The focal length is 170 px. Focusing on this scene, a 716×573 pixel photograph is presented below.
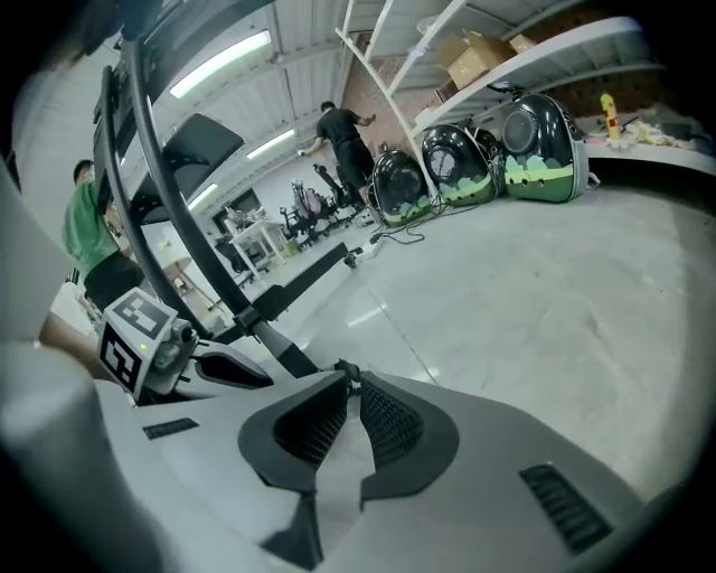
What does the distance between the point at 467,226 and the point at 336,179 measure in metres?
2.98

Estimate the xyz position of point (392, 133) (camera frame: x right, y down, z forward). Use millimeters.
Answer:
(569, -2370, 2078)

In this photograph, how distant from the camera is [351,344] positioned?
315mm

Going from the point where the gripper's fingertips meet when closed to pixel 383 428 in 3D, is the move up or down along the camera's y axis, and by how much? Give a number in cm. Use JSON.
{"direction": "down", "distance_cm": 2.4}

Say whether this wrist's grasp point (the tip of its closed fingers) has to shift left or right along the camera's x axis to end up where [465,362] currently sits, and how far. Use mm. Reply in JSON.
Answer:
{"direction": "right", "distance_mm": 145}

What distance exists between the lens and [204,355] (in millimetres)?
158

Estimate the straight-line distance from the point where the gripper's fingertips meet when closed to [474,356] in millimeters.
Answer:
176

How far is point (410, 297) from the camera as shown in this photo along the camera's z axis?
13.98 inches

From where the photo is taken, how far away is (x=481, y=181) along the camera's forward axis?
575 mm

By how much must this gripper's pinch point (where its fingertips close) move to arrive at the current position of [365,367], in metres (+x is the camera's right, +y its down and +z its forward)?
(0.022, 0.077, 0.145)

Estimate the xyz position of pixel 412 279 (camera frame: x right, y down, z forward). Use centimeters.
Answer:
(14.3, -1.7, 41.3)

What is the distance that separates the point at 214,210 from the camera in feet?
14.06

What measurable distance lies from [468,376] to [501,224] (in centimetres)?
50.9

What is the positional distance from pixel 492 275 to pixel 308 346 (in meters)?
0.42

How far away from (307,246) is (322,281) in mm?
2764

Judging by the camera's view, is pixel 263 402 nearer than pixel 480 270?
Yes

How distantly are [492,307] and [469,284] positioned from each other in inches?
3.08

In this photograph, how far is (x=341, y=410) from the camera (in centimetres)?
9.3

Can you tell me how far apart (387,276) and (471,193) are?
61.6cm

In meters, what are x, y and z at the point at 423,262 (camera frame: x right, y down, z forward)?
(0.194, -0.067, 0.462)

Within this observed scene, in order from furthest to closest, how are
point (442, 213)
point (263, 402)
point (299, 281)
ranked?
point (442, 213)
point (299, 281)
point (263, 402)

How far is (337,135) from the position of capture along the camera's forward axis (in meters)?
1.64

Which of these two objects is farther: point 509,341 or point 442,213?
point 442,213

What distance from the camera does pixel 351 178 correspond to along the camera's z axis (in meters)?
1.84

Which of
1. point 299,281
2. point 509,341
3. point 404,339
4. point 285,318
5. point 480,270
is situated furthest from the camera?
point 285,318

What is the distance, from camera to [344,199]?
8.490 feet

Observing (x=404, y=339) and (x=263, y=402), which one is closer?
(x=263, y=402)
